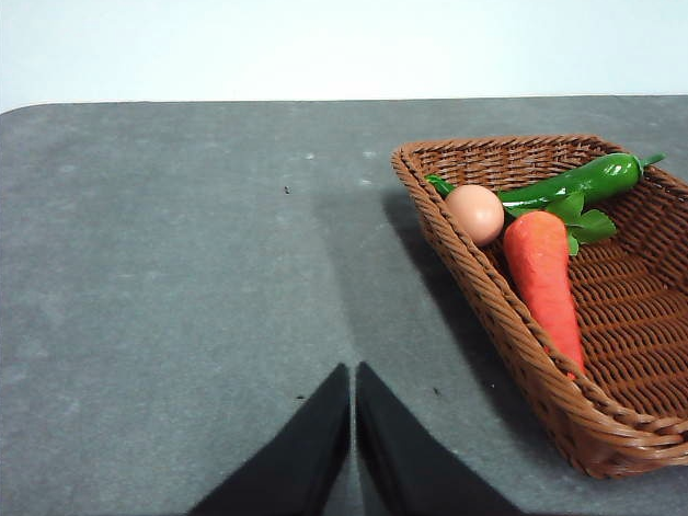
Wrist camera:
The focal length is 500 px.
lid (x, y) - lid not found
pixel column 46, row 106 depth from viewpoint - 0.65 m
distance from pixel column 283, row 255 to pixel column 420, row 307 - 0.11 m
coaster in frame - no
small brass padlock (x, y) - not in frame
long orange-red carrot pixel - column 542, row 278
